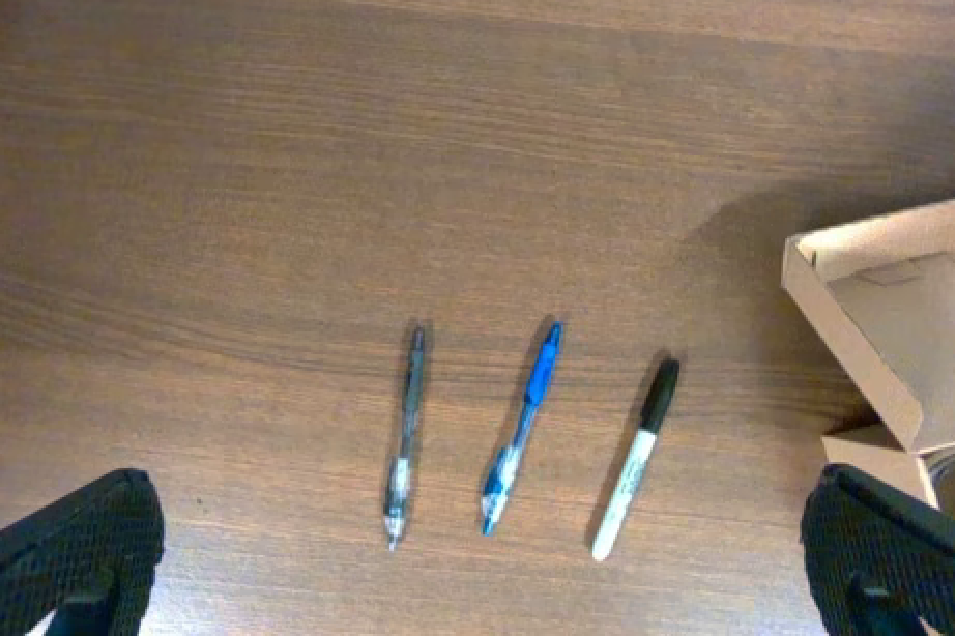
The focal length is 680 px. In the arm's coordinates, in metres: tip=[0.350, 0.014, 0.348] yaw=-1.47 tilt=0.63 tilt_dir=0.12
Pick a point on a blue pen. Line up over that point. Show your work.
Blue pen: at (500, 481)
Spot straight below the gripper: (494, 409)
Gap right in the picture ≈ 0.004 m
Gap up in the picture ≈ -0.047 m
Picture right, in the arm's axes = (cos(yaw), sin(yaw)) = (cos(-1.47), sin(-1.47)) = (0.101, -0.995)
Picture up, in the arm's axes = (-sin(yaw), cos(yaw)) = (0.995, 0.101)
Move = gap right * picture right + gap up * picture up = 0.004 * (0.101, -0.995) + (-0.047) * (0.995, 0.101) = (-0.046, -0.009) m
Target = tip + move = (0.350, 0.014) + (-0.046, -0.009) = (0.304, 0.005) m
Distance to move = sqrt((-0.046)^2 + (-0.009)^2) = 0.047 m
Lined up already (within 0.02 m)? 0.047 >= 0.02, so no
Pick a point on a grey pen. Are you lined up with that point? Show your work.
Grey pen: at (398, 473)
Spot straight below the gripper: (494, 409)
Gap right in the picture ≈ -0.063 m
Gap up in the picture ≈ -0.042 m
Picture right, in the arm's axes = (cos(yaw), sin(yaw)) = (cos(-1.47), sin(-1.47)) = (0.101, -0.995)
Picture up, in the arm's axes = (-sin(yaw), cos(yaw)) = (0.995, 0.101)
Move = gap right * picture right + gap up * picture up = -0.063 * (0.101, -0.995) + (-0.042) * (0.995, 0.101) = (-0.048, 0.058) m
Target = tip + move = (0.350, 0.014) + (-0.048, 0.058) = (0.302, 0.072) m
Distance to move = sqrt((-0.048)^2 + 0.058^2) = 0.075 m
Lined up (within 0.02 m)? 0.075 >= 0.02, so no
